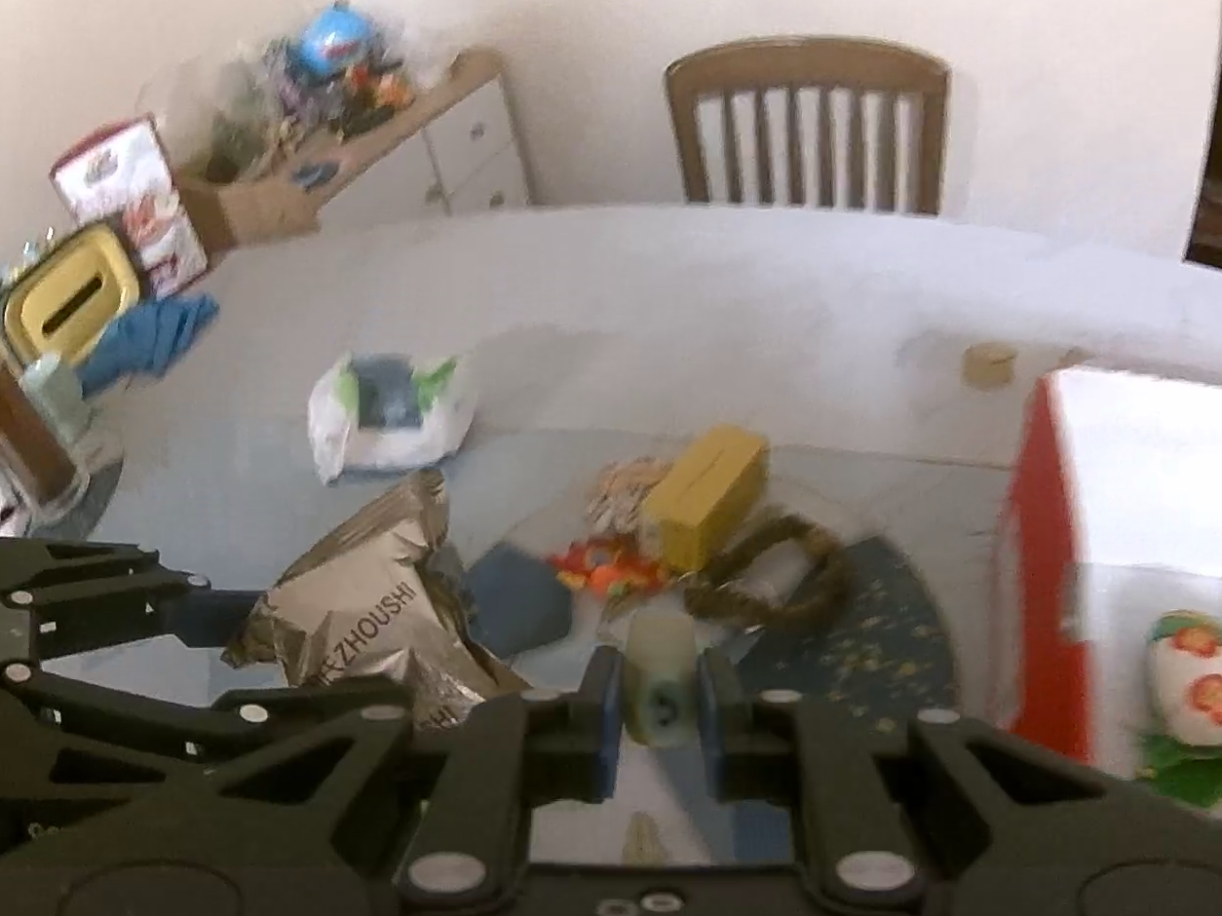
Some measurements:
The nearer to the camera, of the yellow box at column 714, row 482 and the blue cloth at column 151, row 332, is the yellow box.
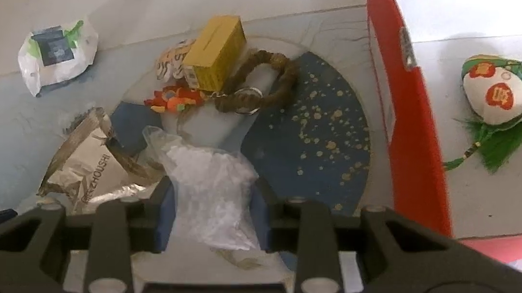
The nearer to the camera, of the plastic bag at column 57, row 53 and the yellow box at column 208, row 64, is the yellow box.
